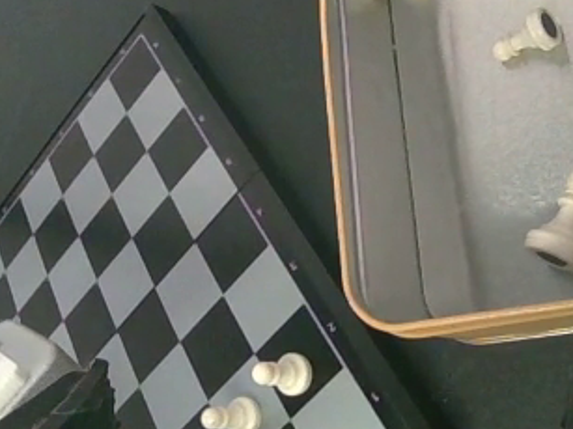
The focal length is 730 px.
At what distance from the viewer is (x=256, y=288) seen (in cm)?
31.0

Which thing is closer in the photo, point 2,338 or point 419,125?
point 2,338

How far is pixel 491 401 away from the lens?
253mm

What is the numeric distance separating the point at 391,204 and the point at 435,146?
0.04 metres

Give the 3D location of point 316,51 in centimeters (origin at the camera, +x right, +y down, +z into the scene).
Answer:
(1.4, -7.6, 33.5)

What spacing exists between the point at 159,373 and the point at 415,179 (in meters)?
0.15

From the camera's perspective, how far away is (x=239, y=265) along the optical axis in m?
0.32

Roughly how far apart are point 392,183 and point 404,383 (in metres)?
0.07

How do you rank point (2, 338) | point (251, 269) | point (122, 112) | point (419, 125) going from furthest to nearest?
point (122, 112) > point (251, 269) > point (419, 125) > point (2, 338)

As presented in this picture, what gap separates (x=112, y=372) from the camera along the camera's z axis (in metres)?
0.36

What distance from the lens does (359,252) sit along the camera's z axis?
0.24 meters

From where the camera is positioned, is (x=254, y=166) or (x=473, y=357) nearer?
(x=473, y=357)

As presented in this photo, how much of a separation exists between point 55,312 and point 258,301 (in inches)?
5.65

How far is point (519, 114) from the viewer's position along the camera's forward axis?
262 millimetres

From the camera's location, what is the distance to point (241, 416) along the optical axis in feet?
0.96

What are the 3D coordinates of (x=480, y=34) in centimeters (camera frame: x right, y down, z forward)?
(7.6, -7.1, 27.9)

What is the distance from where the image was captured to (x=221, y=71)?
37.4cm

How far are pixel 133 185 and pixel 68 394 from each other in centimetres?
29.8

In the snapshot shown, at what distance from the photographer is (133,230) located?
1.211ft

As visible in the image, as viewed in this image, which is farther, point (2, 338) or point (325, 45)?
point (325, 45)

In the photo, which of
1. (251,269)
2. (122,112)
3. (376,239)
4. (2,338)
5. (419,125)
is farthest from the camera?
(122,112)

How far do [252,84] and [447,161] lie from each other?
12.0cm

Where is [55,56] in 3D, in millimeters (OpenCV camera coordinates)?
(-153, -105, 484)
